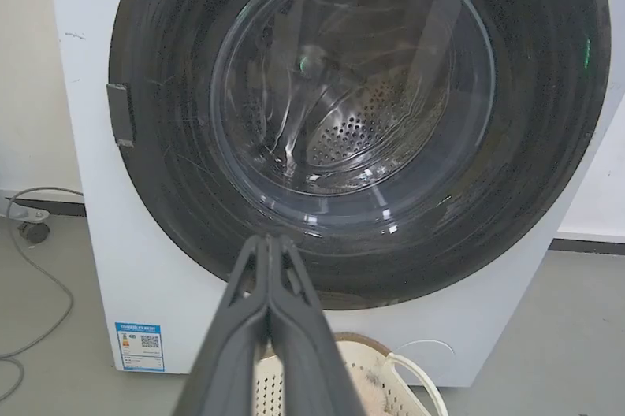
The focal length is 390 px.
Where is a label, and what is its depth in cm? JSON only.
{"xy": [139, 336], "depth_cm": 61.1}
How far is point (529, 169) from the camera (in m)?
0.421
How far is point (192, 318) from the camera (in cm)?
58.9
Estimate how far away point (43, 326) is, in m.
0.770
